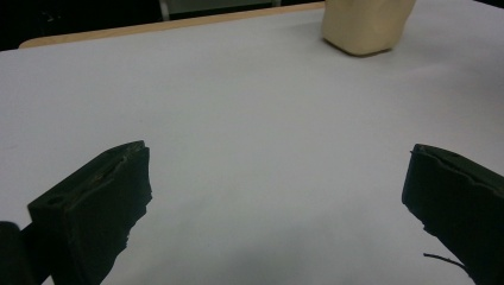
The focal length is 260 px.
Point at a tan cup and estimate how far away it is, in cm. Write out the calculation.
Location: (363, 23)
Opposite edges: (322, 27), (403, 27)
Apparent span = 403 - 322 = 81 px
Actual span ≈ 9.7 cm
Distance from the camera = focal length × actual span / apparent span = 260 × 9.7 / 81 = 31.1 cm
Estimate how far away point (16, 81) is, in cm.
26.9
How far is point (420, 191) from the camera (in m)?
0.082
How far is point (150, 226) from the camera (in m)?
0.154
